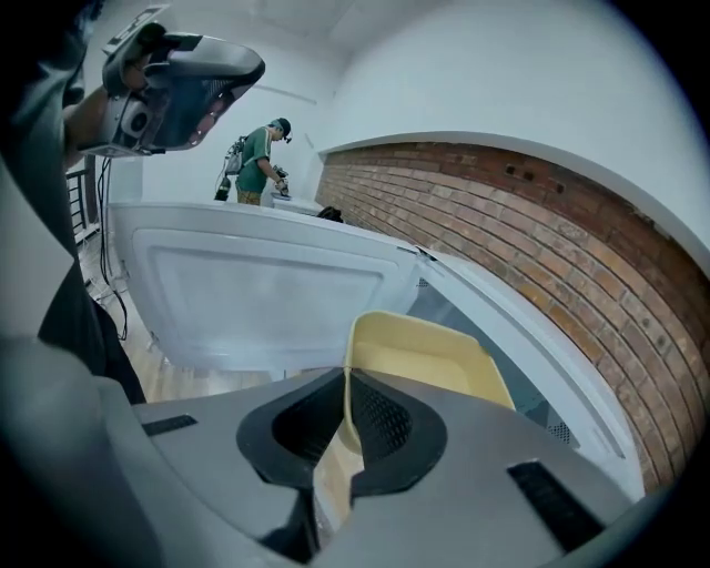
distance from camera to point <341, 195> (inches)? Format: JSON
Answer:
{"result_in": 60.8}
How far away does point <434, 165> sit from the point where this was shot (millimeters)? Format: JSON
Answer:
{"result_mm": 691}
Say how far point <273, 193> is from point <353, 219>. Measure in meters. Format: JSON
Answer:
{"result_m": 1.068}
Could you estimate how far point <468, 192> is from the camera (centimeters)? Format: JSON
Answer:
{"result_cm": 56.4}
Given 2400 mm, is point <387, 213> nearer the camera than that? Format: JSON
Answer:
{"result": true}
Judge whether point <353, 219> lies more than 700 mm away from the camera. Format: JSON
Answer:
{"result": true}
